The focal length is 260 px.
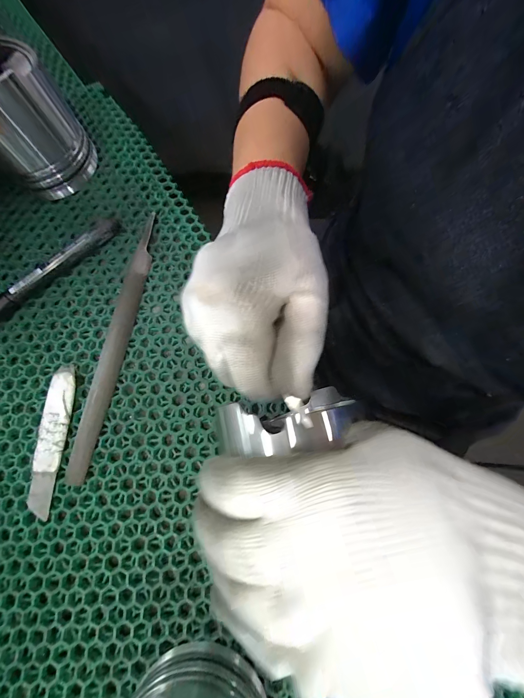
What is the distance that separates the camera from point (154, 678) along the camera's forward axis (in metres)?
0.158

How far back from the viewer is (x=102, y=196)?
10.69 inches

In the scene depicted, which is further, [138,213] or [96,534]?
[138,213]

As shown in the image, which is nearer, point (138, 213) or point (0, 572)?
point (0, 572)

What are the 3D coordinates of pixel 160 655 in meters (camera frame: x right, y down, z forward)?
(-0.067, 0.203, 0.173)

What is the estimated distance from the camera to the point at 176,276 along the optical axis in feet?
0.813

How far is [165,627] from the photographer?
178 millimetres

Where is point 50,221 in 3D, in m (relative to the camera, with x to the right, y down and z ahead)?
(-0.212, -0.127, 0.262)

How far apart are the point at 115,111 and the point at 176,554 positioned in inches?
17.47

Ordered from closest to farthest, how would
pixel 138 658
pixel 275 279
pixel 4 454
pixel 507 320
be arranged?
pixel 275 279 < pixel 507 320 < pixel 138 658 < pixel 4 454

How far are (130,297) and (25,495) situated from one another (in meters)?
0.175

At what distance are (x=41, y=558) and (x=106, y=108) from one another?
17.22 inches

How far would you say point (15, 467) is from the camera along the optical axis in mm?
206

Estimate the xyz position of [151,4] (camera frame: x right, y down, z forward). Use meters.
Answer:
(-0.262, -0.820, 0.624)

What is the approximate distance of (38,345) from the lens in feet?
0.755

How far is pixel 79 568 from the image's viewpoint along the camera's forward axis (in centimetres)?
18.8

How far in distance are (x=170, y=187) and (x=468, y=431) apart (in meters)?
0.443

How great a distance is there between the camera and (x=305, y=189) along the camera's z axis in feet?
0.554

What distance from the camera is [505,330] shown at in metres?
0.155

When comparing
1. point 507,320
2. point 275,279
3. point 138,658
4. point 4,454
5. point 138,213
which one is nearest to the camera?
point 275,279

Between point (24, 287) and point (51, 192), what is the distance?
0.109 metres

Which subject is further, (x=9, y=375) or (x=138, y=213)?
(x=138, y=213)

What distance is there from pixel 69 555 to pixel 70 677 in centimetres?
7.0
